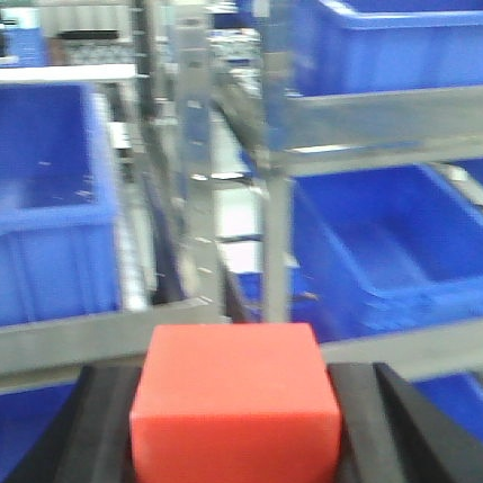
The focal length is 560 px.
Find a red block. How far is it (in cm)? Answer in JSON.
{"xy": [236, 416], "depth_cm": 8.7}
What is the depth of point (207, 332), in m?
0.11
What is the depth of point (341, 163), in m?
0.79
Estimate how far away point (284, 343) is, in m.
0.11
